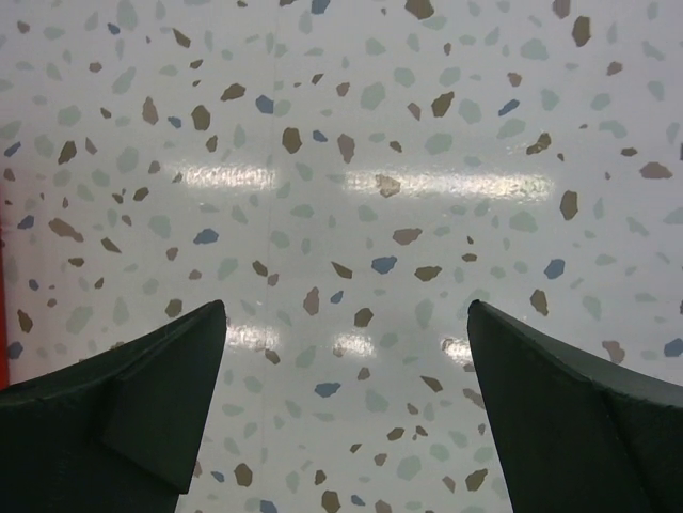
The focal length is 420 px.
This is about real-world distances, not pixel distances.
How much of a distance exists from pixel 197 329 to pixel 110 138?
266 mm

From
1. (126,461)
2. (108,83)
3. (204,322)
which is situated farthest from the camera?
(108,83)

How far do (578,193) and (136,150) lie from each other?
327 millimetres

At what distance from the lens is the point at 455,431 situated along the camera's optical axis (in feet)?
1.012

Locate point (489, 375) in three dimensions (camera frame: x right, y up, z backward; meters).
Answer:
(0.043, -0.035, -0.129)

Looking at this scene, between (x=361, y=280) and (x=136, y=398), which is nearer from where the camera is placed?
(x=136, y=398)

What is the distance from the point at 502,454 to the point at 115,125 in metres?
0.338

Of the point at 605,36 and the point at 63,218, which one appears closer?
the point at 605,36

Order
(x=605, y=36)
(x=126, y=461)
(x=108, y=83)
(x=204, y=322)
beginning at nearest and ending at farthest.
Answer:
1. (x=126, y=461)
2. (x=204, y=322)
3. (x=605, y=36)
4. (x=108, y=83)

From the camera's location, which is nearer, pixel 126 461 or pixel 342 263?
pixel 126 461

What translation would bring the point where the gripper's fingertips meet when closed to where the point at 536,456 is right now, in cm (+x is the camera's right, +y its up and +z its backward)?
(4.5, -2.7, 5.2)

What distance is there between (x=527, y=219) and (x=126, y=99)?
1.019 feet

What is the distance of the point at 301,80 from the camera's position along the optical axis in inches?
11.96

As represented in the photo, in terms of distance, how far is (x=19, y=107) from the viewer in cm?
32.4

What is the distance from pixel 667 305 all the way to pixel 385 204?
0.688ft

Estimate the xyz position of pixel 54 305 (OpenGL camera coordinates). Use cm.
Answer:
(-23.5, -3.3, -33.0)

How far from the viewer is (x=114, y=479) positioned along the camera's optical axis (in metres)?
0.080

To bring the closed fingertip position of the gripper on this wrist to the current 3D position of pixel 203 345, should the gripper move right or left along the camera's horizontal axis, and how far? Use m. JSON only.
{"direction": "left", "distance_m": 0.043}

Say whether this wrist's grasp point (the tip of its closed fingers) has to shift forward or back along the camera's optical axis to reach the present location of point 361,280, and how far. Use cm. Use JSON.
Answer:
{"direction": "forward", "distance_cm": 15.9}

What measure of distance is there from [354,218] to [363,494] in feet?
0.684

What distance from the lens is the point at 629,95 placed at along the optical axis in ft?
0.935

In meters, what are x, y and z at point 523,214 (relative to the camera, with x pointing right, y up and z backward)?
(0.123, 0.034, -0.296)

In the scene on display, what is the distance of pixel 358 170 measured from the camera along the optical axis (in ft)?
0.997

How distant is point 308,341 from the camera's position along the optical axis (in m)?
0.314

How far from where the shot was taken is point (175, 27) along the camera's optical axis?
309 millimetres

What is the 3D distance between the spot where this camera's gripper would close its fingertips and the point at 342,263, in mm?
160

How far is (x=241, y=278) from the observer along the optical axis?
1.037 ft
